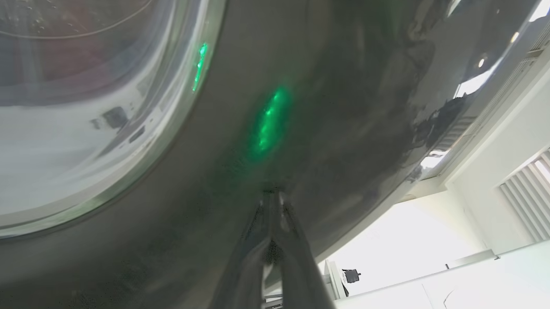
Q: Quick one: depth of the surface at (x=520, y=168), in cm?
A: 200.6
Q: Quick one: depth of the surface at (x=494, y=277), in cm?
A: 114.2
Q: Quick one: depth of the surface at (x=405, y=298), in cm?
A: 115.1
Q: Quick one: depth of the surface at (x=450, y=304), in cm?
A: 111.1
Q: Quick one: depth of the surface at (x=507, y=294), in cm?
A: 109.4
